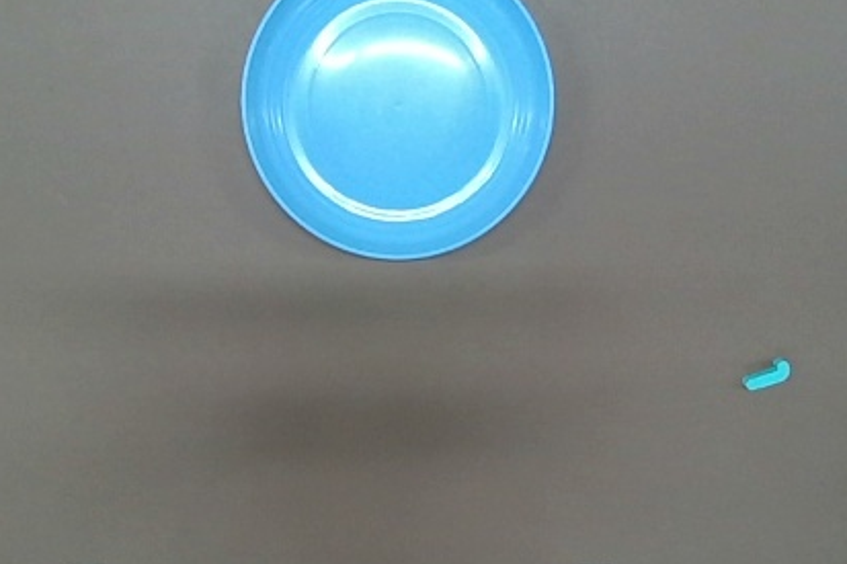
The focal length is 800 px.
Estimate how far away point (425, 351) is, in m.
0.56
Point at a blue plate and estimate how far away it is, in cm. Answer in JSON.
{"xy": [398, 68], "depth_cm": 51.4}
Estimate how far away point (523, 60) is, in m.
0.51
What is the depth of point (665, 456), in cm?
57.9
